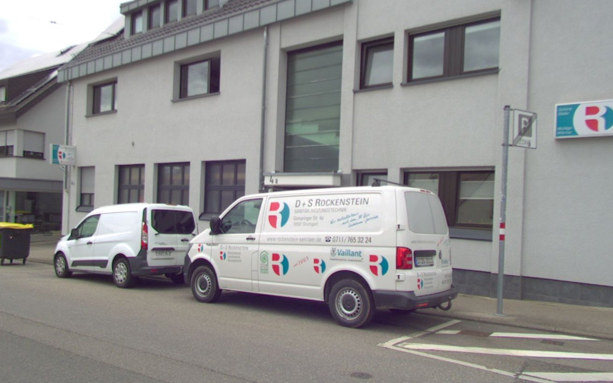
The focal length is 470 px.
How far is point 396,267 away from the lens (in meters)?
6.12

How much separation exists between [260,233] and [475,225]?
15.8ft

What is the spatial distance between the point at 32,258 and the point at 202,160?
9159mm

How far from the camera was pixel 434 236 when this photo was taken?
6.71m

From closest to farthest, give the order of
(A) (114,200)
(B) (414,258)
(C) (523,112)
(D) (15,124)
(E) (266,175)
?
(B) (414,258)
(C) (523,112)
(E) (266,175)
(A) (114,200)
(D) (15,124)

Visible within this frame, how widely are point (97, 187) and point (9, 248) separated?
423cm

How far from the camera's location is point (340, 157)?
37.5ft

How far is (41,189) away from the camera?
23.6 m

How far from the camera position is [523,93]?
929 cm

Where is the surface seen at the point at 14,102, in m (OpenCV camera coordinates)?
(-16.04, -4.77, 24.42)

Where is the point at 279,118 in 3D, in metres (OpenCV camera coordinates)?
(-0.77, -1.91, 12.70)

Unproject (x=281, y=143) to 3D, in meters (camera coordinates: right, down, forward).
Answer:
(-0.70, -1.27, 12.81)

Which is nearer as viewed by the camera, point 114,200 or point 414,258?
point 414,258

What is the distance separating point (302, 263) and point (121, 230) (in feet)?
16.2

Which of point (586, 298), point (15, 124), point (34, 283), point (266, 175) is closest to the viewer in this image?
point (586, 298)

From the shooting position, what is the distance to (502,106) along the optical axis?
372 inches

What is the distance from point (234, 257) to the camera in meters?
7.69

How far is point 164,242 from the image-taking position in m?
9.75

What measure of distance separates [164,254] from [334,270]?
4709 millimetres

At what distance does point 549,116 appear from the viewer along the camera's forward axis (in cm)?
896

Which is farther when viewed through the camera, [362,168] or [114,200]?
[114,200]

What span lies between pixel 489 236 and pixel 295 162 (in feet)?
17.1

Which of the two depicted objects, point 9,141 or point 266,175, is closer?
point 266,175
